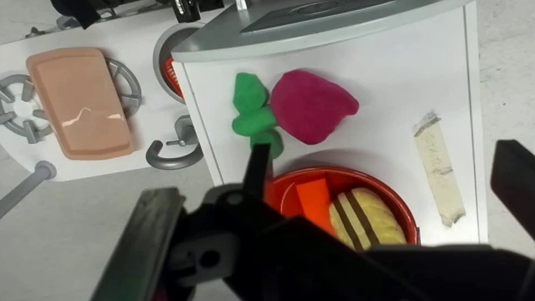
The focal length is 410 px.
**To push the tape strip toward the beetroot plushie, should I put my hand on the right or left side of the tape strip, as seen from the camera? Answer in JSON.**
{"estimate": "right"}

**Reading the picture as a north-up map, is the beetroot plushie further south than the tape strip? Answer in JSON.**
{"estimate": "no"}

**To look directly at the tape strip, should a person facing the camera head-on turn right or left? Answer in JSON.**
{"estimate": "left"}

